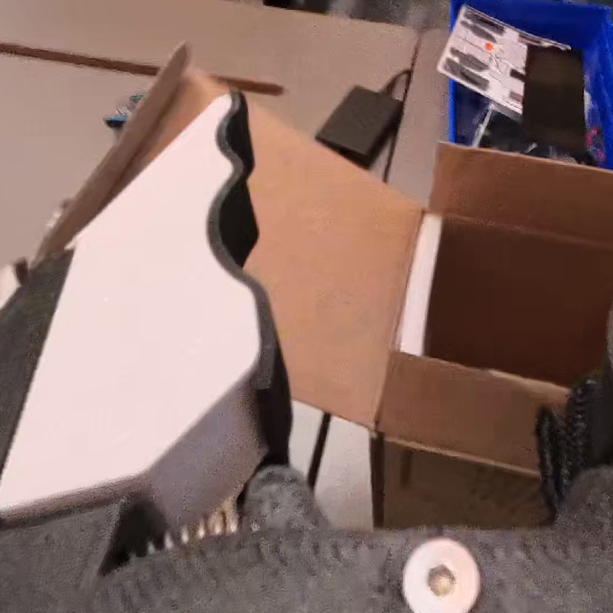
Input: The spot at pixel column 477, row 546 and the spot at pixel column 583, row 438: which of them is farther from the lens?
Output: The spot at pixel column 583, row 438
Input: camera to the spot at pixel column 360, row 68 distance pls
Answer in cm.
Output: 79.3 cm
Input: Is the spot at pixel column 255, row 592 more distant from the camera than 9 cm? Answer yes or no.
Output: No
